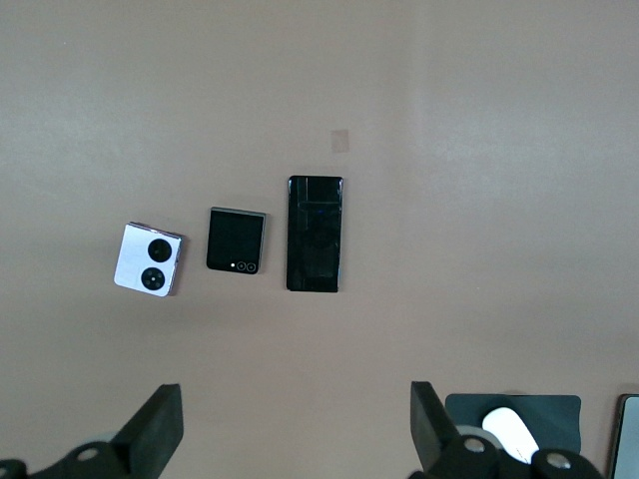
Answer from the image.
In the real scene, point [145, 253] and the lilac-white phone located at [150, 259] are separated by one centimetre, point to point.
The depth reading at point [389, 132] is fifty-one centimetres.
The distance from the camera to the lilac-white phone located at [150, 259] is fifty-two centimetres.
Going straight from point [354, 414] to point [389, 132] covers forty-one centimetres.
